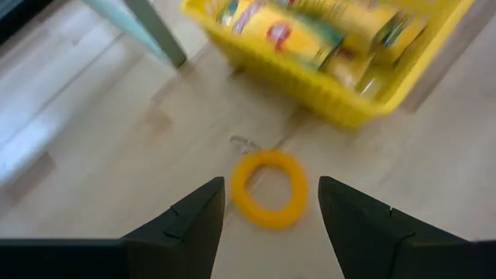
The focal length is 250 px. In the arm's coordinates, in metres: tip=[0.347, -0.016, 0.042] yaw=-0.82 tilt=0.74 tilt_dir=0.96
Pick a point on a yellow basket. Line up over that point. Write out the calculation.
Yellow basket: at (335, 101)
Spot straight below the gripper: (284, 204)
Offset right in the image ≈ 0.034 m
Offset up in the image ≈ 0.048 m
Image right, in the arm's axes = (cos(yaw), sin(yaw)) = (cos(-0.82), sin(-0.82)) = (0.682, -0.731)
Image up, in the arm's axes = (-sin(yaw), cos(yaw)) = (0.731, 0.682)
Move = offset right × image right + offset up × image up = 0.034 × (0.682, -0.731) + 0.048 × (0.731, 0.682) = (0.058, 0.008) m
New position = tip + move = (0.347, -0.016) + (0.058, 0.008) = (0.405, -0.008) m
Length of the move = √(0.058² + 0.008²) = 0.059 m
Lined up before the move (within 0.02 m)? 0.059 ≥ 0.02, so no
